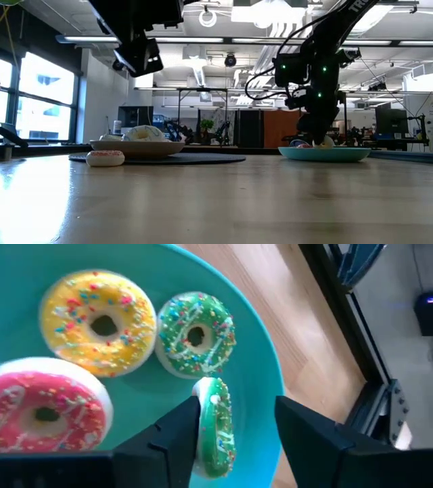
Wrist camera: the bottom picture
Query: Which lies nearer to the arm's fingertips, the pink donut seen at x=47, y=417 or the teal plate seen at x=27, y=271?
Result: The pink donut.
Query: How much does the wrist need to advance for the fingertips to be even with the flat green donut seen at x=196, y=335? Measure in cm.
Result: 3 cm.
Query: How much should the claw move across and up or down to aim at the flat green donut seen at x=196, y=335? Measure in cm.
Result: 2 cm left, 3 cm up.
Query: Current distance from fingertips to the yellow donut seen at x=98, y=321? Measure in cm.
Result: 8 cm.
